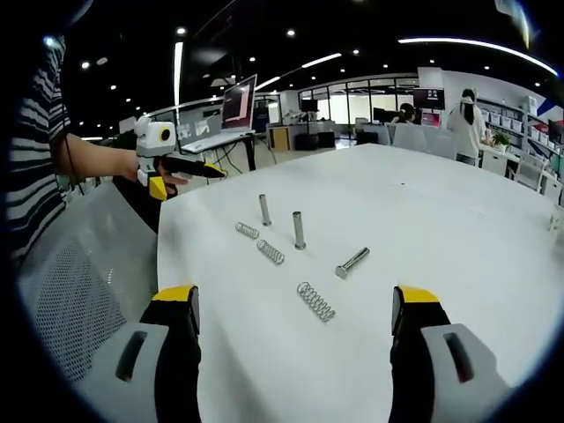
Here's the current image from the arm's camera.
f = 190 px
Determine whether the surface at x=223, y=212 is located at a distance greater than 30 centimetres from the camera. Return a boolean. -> True
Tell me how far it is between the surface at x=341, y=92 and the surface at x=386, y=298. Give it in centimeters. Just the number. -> 625.4
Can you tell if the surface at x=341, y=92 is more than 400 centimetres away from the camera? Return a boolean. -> True
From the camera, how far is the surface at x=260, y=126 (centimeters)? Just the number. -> 524.2
